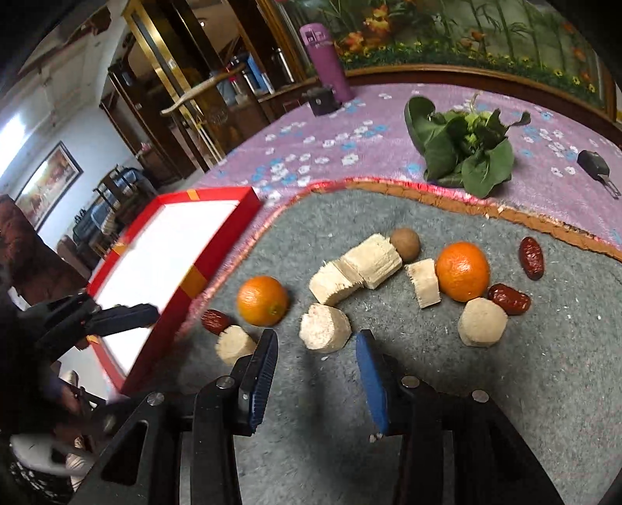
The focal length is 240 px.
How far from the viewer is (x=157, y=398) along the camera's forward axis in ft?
0.208

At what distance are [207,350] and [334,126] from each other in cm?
40.7

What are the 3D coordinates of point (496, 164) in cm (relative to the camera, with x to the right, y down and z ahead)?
(15.2, -9.3, 13.7)

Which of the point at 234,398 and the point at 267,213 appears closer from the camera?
the point at 234,398

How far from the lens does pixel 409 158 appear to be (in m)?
0.238

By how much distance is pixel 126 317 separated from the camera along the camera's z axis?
123 mm

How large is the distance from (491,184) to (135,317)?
11.20 inches

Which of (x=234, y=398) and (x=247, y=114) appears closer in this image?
(x=234, y=398)

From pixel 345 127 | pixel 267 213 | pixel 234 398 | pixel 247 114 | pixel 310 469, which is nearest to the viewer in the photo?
pixel 234 398

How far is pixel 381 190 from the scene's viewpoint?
196 millimetres

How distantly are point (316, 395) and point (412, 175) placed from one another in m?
0.222

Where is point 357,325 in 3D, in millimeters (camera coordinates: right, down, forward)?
(28, 30, 144)

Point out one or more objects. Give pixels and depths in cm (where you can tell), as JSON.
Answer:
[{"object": "purple bottle", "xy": [325, 58]}, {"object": "small dark box", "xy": [321, 102], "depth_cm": 41.4}, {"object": "grey mat", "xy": [447, 389]}, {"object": "round brown fruit", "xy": [405, 244], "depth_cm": 14.5}]

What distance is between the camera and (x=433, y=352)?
0.119 m

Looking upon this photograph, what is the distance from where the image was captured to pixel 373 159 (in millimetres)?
260

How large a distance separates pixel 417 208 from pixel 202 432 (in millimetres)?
200

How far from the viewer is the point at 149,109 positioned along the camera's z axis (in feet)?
7.691

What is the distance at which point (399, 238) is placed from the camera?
147 millimetres
